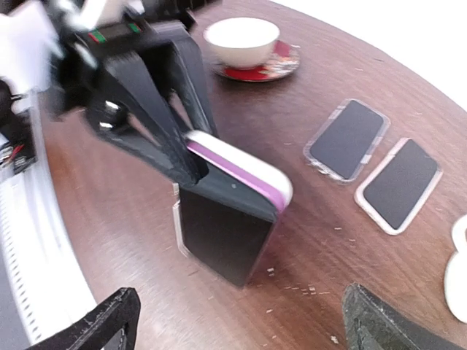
Seen from the wrist camera, the red saucer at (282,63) is offset from the fingertips by 79 millimetres to the right.
The approach depth from the fingertips to the phone at (395,192) is about 183 millimetres.
To be level with the red saucer, the gripper must still advance 394 millimetres.
Taken left-right from the claw, the phone at (395,192) is located 205 millimetres to the right.
Measured in the wrist cam image, the red saucer's vertical distance from the end effector's aim line is 103 millimetres up.
